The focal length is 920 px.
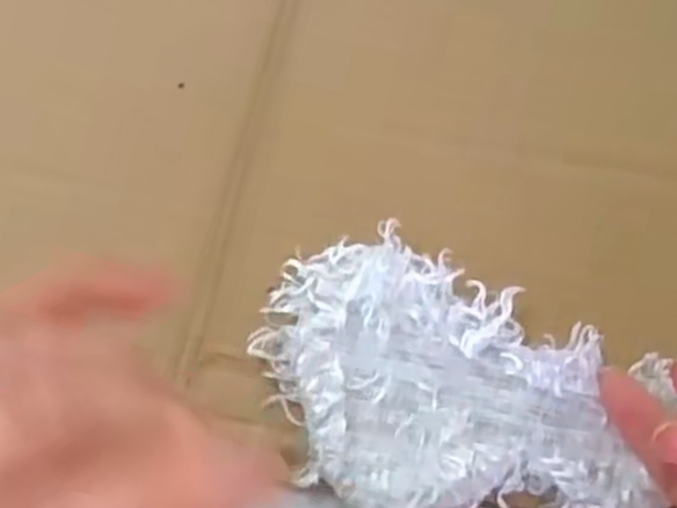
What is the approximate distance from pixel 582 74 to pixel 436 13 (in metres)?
0.06

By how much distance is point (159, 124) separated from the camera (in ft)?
1.06

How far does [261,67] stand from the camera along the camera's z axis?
33.0 cm

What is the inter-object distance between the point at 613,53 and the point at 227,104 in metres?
0.14

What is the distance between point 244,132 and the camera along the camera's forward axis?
31.9cm

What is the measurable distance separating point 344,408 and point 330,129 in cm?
10.6

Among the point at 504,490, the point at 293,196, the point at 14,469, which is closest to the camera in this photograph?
the point at 14,469

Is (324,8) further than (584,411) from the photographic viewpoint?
Yes

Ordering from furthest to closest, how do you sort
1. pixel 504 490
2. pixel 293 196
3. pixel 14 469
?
pixel 293 196
pixel 504 490
pixel 14 469

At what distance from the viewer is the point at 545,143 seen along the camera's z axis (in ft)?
1.06

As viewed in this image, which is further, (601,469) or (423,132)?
(423,132)

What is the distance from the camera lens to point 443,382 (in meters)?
0.28

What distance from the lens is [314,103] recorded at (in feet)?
1.07

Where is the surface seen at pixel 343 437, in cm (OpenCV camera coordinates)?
(0.2, 5.3, 26.5)

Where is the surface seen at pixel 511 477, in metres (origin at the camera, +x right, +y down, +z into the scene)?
(0.049, 0.063, 0.260)

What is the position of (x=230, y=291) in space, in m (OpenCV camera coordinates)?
(-0.035, 0.012, 0.295)

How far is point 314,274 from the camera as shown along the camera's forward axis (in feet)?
0.93

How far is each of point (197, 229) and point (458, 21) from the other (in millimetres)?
129

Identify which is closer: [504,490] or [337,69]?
[504,490]

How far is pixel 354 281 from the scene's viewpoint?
281 mm

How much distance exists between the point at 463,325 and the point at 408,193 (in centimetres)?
6.3

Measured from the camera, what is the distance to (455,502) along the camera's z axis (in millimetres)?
255

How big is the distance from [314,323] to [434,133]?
92 millimetres
